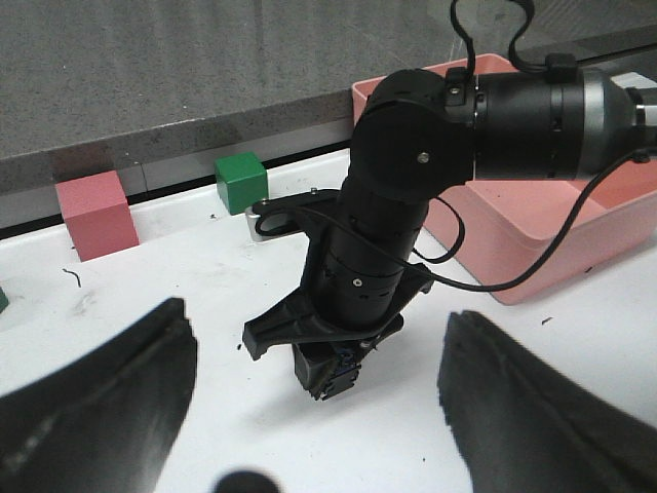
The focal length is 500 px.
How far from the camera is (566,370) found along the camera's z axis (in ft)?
1.464

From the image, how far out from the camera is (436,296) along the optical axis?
50.2 centimetres

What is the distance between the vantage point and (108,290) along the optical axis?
496mm

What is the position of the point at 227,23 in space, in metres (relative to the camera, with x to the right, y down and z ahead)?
(-0.156, -0.306, 0.774)

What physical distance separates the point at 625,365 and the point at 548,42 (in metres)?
0.512

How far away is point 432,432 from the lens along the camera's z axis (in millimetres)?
398

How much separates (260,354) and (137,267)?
0.247 m

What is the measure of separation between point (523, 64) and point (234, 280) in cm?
35.5

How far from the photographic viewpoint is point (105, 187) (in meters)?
0.517

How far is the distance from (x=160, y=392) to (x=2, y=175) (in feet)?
1.682

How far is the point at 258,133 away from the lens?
0.610m

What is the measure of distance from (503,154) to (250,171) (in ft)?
1.211

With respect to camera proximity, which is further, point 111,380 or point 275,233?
point 275,233

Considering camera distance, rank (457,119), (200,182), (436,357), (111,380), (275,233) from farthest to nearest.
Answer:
(200,182)
(436,357)
(275,233)
(457,119)
(111,380)

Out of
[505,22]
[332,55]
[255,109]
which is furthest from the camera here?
[505,22]

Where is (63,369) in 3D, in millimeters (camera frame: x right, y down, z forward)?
(-38, 21, 73)

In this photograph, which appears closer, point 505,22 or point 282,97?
point 282,97

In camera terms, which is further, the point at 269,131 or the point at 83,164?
the point at 269,131

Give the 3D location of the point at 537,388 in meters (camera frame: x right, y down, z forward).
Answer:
(0.032, 0.025, 0.078)

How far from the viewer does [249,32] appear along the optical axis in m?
0.753

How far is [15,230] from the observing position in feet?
1.822

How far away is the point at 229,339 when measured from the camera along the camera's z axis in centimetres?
45.7

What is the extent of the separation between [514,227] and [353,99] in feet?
0.956
